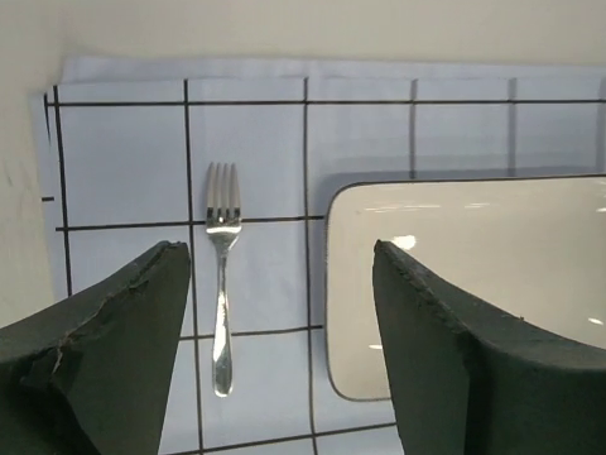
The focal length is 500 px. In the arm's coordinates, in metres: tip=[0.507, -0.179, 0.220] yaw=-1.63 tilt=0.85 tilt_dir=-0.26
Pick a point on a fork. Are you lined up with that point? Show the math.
Fork: at (222, 219)
Going straight down, the gripper lands at: (221, 205)
Offset right in the image ≈ 0.002 m
Offset up in the image ≈ -0.010 m
Image right, in the arm's axes = (cos(yaw), sin(yaw)) = (cos(-1.63), sin(-1.63)) = (-0.059, -0.998)
Image up, in the arm's axes = (-sin(yaw), cos(yaw)) = (0.998, -0.059)
Move = offset right · image right + offset up · image up = 0.002 · (-0.059, -0.998) + (-0.010) · (0.998, -0.059) = (-0.010, -0.001) m
New position = tip + move = (0.507, -0.179) + (-0.010, -0.001) = (0.497, -0.180) m
Distance to move = √((-0.010)² + (-0.001)²) = 0.010 m
Lined up (within 0.02 m)? 0.010 < 0.02, so yes
